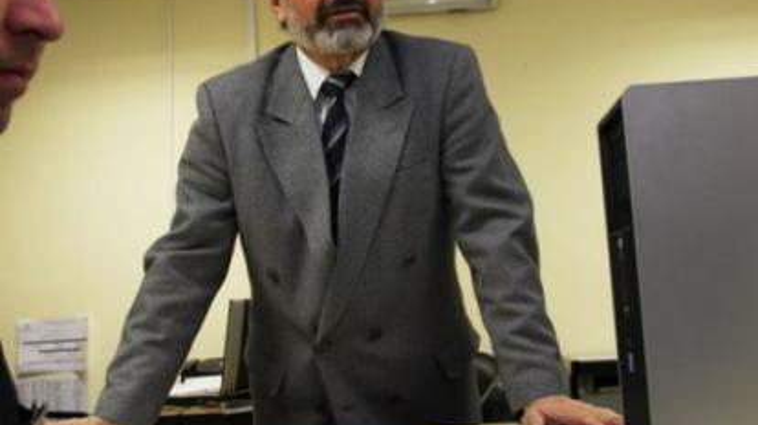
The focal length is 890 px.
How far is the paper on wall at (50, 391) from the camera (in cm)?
405.9
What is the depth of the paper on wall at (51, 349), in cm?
409.4
